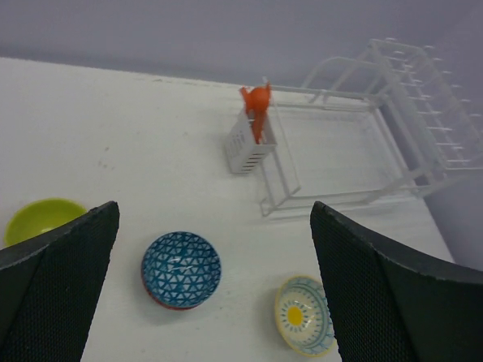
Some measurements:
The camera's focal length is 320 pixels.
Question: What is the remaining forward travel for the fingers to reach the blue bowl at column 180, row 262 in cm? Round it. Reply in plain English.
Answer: Estimated 15 cm.

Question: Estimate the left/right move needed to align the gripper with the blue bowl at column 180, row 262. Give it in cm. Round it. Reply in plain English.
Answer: Something like 7 cm left.

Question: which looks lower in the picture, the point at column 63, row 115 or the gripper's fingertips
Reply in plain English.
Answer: In the picture, the gripper's fingertips appear lower than the point at column 63, row 115.

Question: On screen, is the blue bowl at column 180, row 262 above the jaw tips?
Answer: No.

